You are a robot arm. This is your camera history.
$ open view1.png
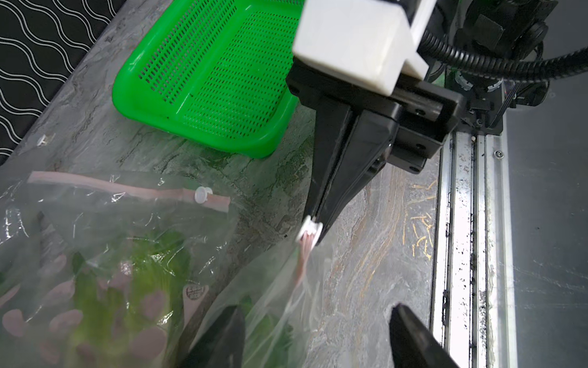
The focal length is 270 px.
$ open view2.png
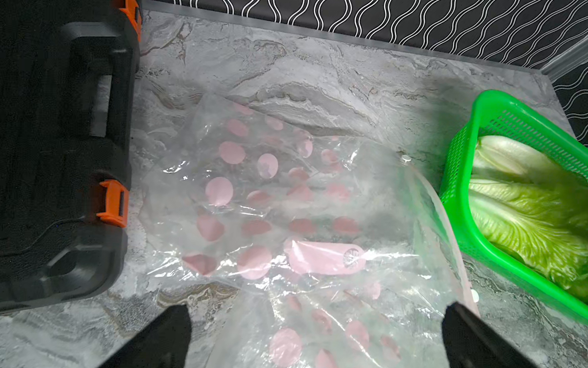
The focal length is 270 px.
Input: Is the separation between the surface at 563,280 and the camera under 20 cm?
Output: no
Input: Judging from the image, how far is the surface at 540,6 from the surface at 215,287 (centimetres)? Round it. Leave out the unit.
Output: 76
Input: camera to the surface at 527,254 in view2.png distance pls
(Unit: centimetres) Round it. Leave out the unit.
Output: 35
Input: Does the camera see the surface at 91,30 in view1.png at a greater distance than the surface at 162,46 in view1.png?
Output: yes
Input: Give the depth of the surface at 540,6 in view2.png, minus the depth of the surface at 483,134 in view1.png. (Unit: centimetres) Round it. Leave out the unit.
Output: 12
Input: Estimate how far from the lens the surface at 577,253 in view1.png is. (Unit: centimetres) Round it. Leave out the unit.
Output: 30
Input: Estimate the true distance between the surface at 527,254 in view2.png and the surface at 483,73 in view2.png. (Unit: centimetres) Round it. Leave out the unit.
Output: 41
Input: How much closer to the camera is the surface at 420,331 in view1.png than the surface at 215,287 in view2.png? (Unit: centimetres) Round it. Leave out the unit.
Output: 24
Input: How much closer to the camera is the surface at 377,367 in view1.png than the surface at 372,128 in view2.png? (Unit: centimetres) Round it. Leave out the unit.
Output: 13
